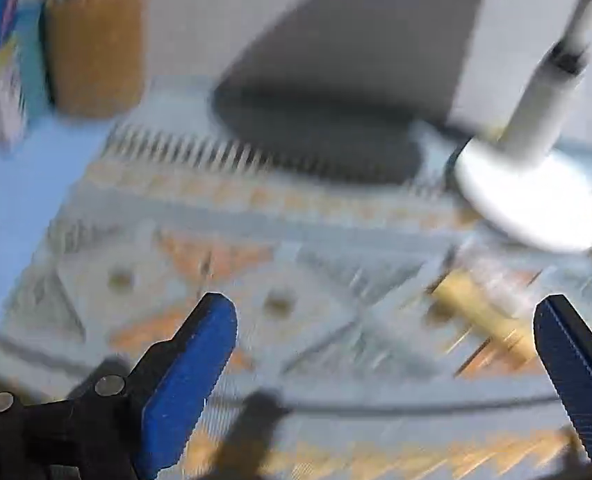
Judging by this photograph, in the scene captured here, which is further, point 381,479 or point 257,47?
point 257,47

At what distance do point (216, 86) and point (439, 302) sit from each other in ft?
0.981

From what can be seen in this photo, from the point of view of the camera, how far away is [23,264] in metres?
0.244

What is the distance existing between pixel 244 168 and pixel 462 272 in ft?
0.606

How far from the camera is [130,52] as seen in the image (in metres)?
0.337

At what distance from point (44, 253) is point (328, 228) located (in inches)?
7.94

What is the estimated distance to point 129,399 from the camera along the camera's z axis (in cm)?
7.8

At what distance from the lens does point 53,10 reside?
276 mm

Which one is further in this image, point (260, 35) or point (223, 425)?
point (260, 35)

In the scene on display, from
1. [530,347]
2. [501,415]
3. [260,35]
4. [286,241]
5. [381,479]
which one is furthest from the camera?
[260,35]

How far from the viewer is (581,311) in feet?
0.872

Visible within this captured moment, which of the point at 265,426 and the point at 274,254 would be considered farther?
the point at 274,254

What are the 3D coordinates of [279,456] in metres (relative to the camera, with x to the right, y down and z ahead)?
(-0.012, 0.106, 0.191)

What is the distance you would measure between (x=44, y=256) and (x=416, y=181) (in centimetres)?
29.8

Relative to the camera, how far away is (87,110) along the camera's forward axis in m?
0.344

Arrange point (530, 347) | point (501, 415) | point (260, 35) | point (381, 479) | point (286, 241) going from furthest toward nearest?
point (260, 35), point (286, 241), point (530, 347), point (501, 415), point (381, 479)

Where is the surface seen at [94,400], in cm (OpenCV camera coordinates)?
(-4.3, 3.4, 7.7)

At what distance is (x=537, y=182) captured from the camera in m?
0.345

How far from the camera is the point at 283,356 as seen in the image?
231mm

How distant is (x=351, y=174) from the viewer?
34.7 cm

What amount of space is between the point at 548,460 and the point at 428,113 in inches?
13.59

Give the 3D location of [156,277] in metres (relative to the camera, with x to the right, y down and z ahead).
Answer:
(-0.087, 0.025, 0.256)

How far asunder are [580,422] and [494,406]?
0.160m
